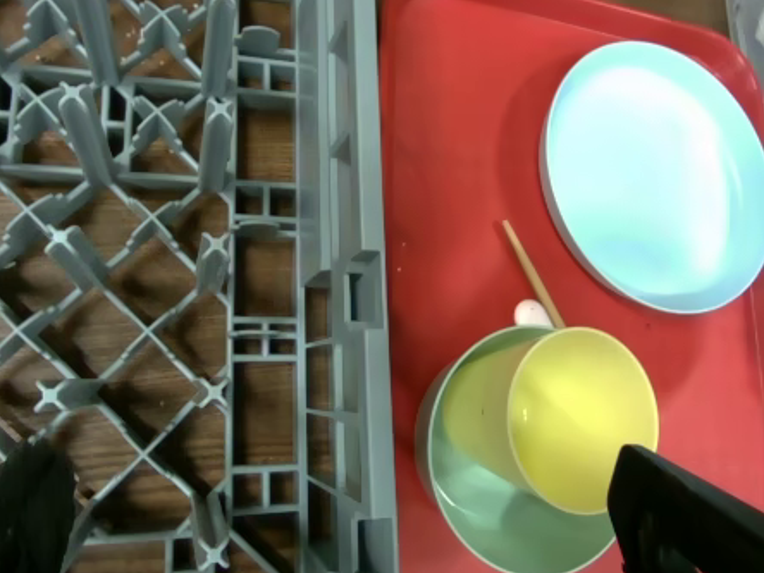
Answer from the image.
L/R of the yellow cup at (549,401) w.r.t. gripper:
right
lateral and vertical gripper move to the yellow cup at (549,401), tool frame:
right by 9 centimeters, then down by 9 centimeters
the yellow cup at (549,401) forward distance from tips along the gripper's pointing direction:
13 centimeters
